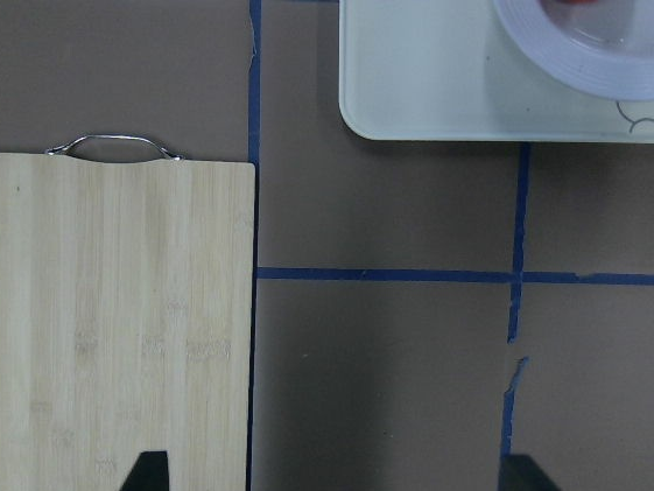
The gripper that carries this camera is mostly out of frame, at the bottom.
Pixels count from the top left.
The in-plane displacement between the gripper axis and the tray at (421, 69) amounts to 104 millimeters to the right and 206 millimeters up.
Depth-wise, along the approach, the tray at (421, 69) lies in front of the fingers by 335 millimeters.
